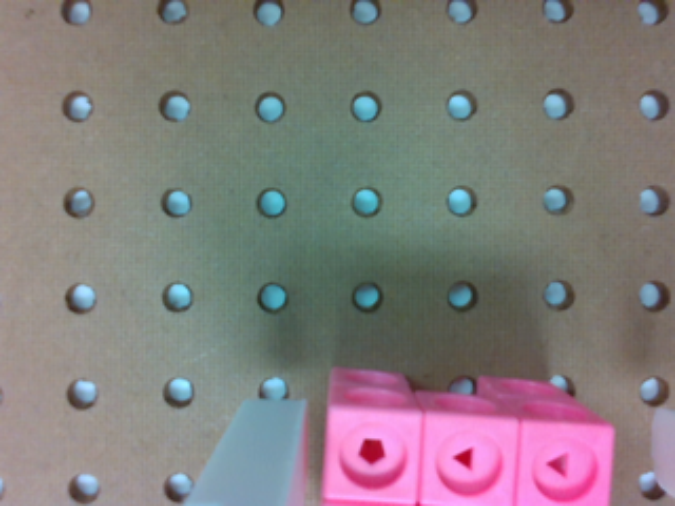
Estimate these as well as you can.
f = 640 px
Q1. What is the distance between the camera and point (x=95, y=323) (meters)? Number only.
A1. 0.172

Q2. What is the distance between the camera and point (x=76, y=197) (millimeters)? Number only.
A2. 173

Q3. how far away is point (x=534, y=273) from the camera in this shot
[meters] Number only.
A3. 0.173

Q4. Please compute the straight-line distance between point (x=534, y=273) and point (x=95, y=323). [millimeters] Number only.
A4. 117

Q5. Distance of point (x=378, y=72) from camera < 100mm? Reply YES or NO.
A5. NO

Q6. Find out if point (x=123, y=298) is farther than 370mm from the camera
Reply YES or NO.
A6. NO

